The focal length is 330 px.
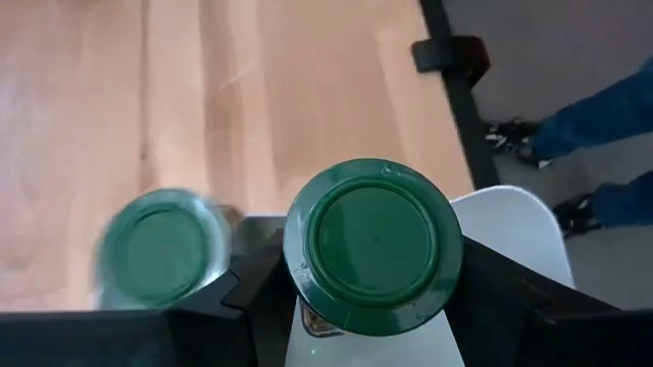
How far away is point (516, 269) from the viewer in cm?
7.2

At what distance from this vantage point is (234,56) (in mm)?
259

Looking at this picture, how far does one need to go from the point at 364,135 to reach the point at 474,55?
0.370ft

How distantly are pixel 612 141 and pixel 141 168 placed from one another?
3.597 ft

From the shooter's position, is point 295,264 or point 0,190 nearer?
point 295,264

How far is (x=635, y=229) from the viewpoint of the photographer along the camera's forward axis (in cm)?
105.3

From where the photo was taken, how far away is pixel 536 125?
1061 millimetres

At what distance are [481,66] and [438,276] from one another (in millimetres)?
240

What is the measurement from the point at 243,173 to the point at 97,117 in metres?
0.119

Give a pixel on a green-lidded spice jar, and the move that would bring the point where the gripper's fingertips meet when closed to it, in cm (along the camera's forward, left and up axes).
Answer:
(372,243), offset (-3.0, 0.0, 0.6)

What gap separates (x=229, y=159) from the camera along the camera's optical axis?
0.235m

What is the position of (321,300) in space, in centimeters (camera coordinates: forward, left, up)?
(7.6, 0.2, -2.6)

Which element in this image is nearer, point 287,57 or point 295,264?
point 295,264

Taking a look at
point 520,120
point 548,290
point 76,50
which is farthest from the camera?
point 520,120

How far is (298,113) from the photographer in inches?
9.72

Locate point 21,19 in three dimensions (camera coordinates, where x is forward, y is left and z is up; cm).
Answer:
(26.4, 24.7, 13.4)

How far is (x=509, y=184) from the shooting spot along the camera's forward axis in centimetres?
111.2

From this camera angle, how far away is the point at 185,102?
0.247 m
